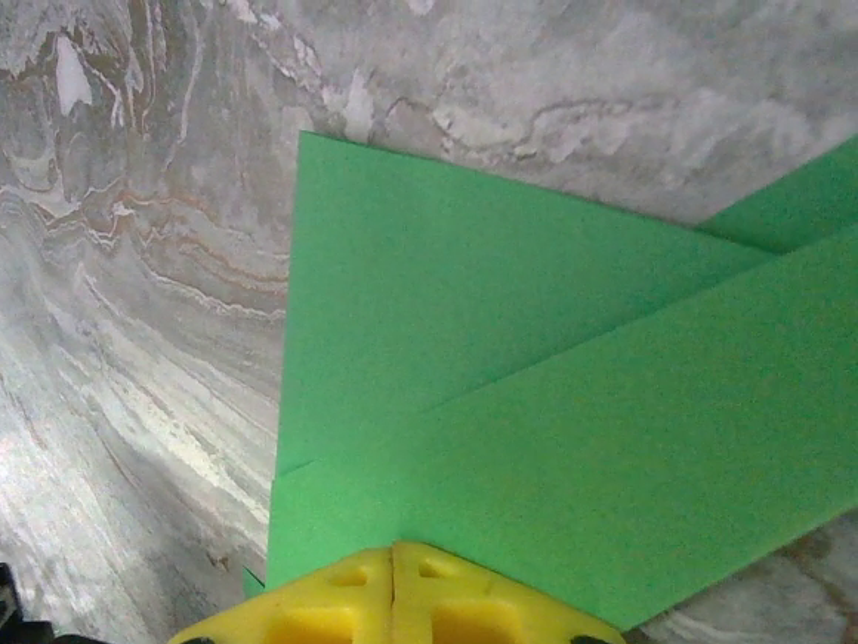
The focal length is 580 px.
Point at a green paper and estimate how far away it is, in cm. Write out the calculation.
Position in the image: (619, 474)
Opposite edges: (543, 361), (652, 615)
Size in pixels = √((652 − 543)² + (615 − 361)²) = 276 px
Real size ≈ 3.0 cm
Depth = focal length × real size / size in pixels = 580 × 3.0 / 276 = 6.3 cm
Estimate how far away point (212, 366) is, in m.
0.13
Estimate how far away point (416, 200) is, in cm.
7.4
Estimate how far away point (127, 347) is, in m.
0.16
